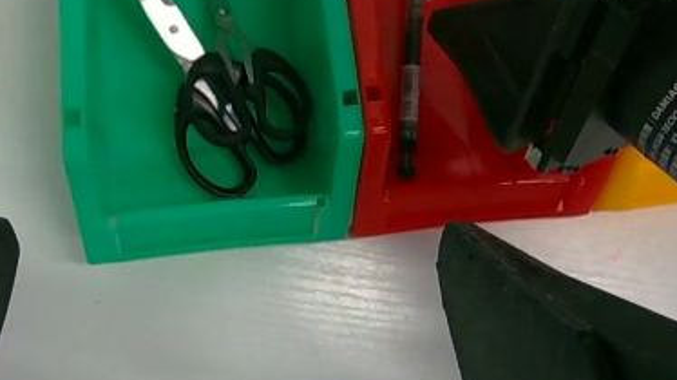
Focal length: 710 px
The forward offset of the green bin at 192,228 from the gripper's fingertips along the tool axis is 9 cm.
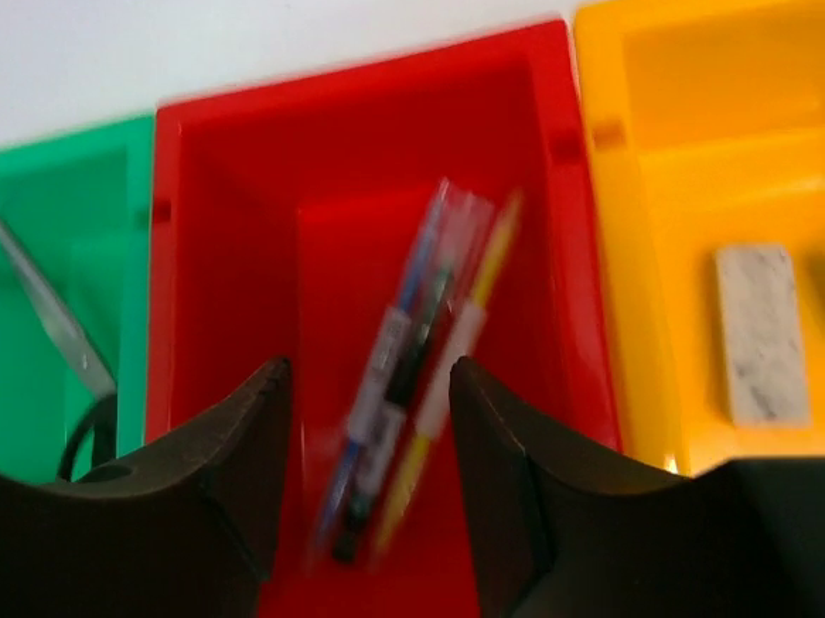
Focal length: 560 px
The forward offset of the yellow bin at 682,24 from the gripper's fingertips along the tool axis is 4 cm.
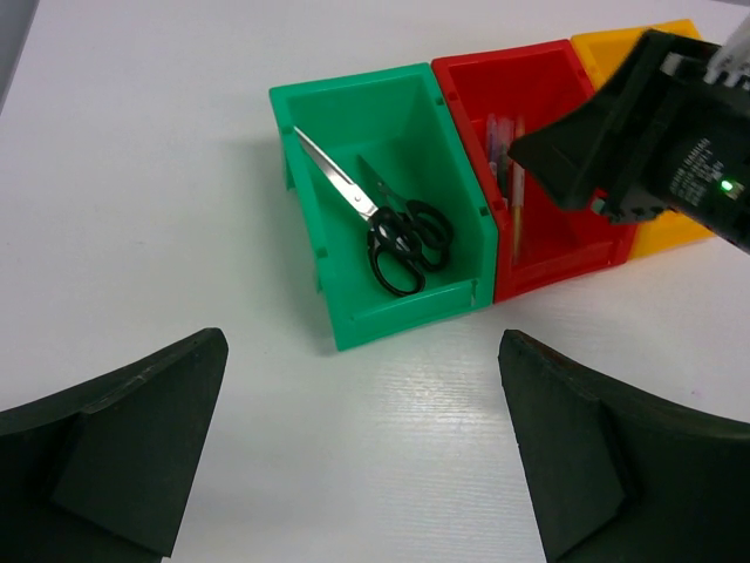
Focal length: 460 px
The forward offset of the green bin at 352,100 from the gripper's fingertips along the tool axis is 22 cm.
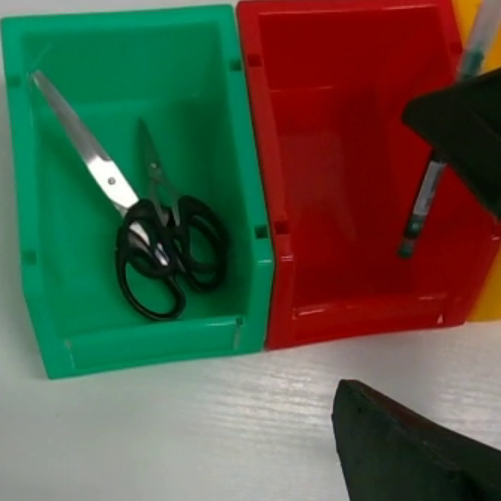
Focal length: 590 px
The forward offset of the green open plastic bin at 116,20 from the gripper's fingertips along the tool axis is 23 cm.
